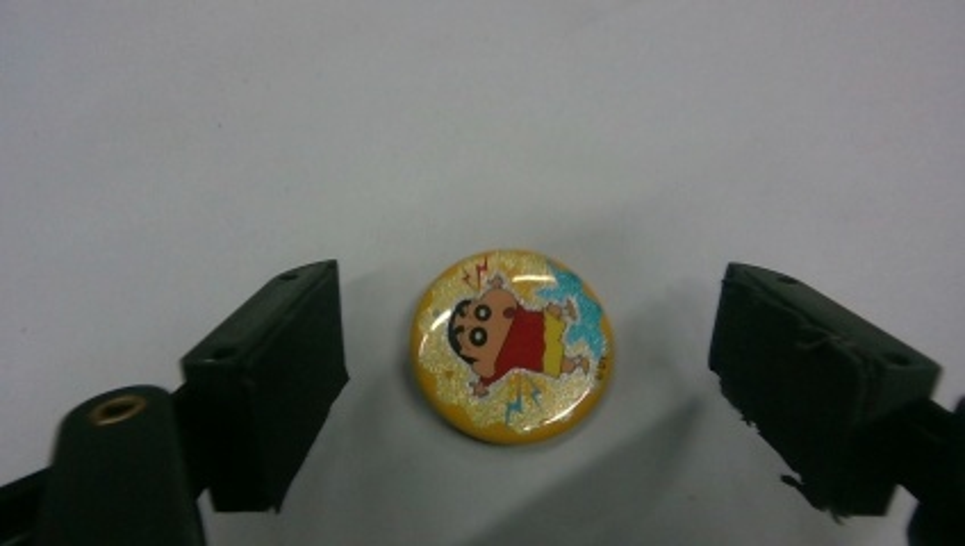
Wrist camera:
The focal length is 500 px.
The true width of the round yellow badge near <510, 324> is 2 inches.
